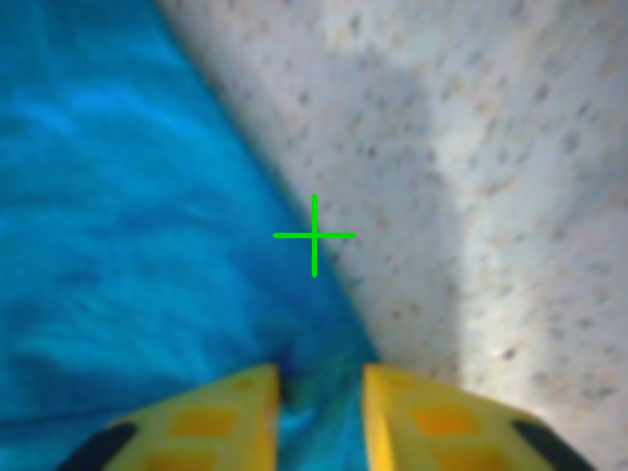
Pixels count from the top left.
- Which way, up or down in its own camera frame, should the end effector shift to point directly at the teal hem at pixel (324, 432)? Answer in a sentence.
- Shift down.
